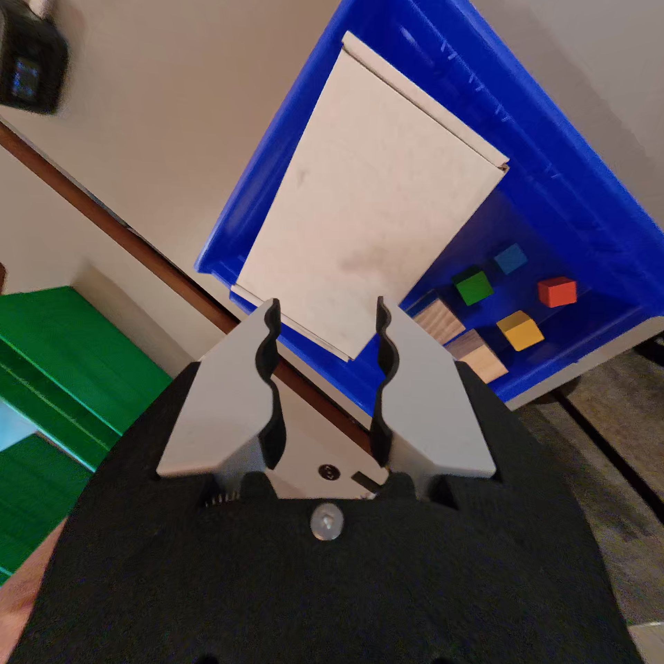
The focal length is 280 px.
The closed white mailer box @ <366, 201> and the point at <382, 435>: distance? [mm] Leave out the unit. 140
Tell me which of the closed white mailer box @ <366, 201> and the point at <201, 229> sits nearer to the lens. closed white mailer box @ <366, 201>
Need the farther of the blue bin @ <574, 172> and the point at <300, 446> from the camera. point at <300, 446>
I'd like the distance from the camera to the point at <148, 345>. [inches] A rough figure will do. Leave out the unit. 15
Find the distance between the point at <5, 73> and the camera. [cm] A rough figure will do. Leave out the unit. 23
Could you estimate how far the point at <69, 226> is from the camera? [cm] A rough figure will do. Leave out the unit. 33
